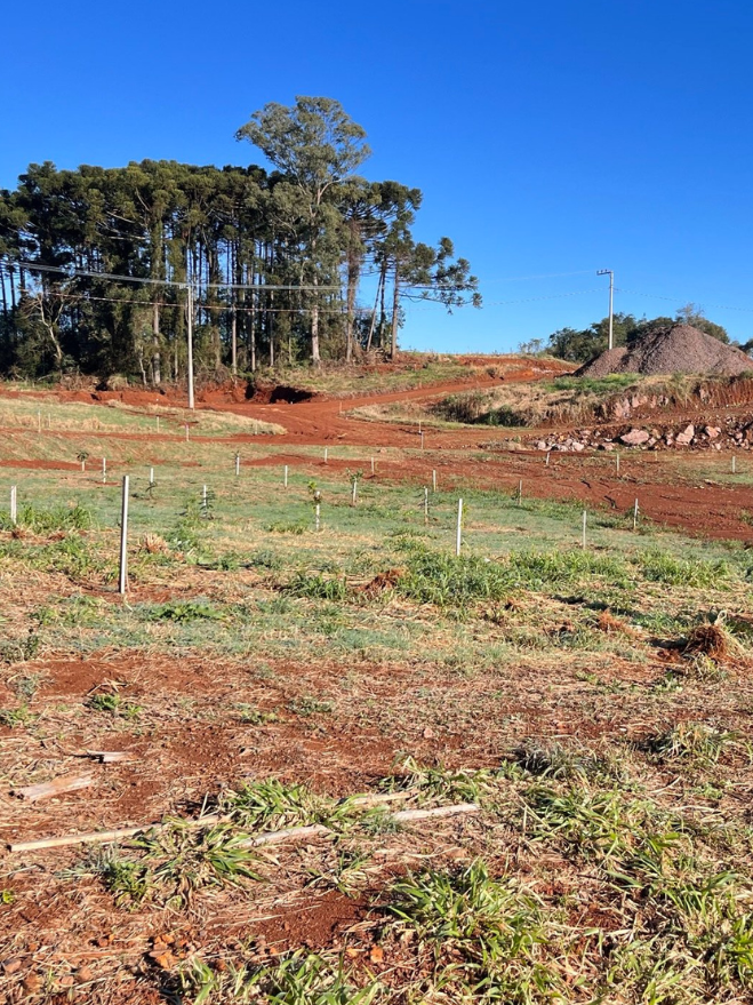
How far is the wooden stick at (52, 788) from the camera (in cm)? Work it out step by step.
Edges: (17, 797), (92, 777)
Actual size ≈ 37.5 cm
Size in the image = √((92 - 17)² + (797 - 777)²) = 78 px
Focal length ≈ 850 px
Distance from the camera = focal length × actual size / size in the image = 850 × 37.5 / 78 = 408.7 cm
